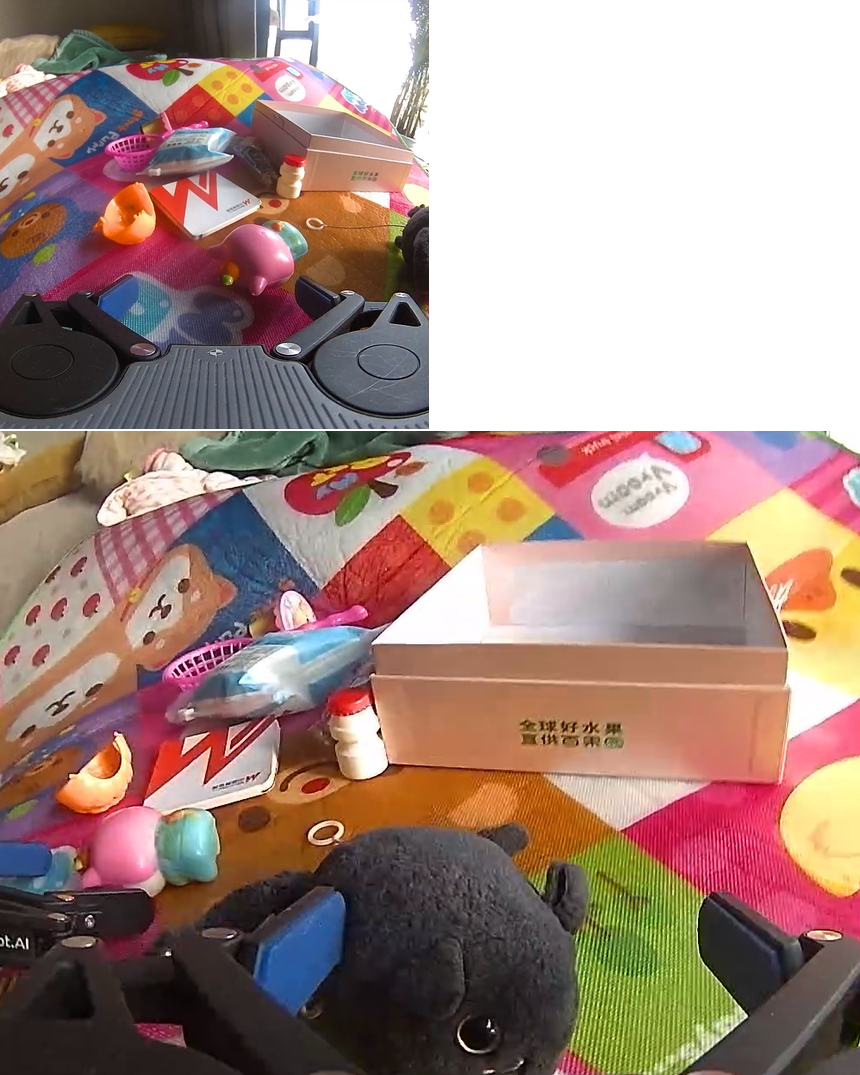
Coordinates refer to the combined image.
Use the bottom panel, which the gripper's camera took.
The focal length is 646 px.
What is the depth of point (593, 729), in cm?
29.5
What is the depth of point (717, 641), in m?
0.428
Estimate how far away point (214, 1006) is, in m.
0.068
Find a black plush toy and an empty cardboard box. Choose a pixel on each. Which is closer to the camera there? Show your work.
Black plush toy: pixel (444, 940), depth ~ 12.1 cm
Empty cardboard box: pixel (582, 726), depth ~ 29.6 cm
Depths: 12.1 < 29.6
Closer: black plush toy
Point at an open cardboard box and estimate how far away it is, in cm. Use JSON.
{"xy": [582, 683], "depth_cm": 28.4}
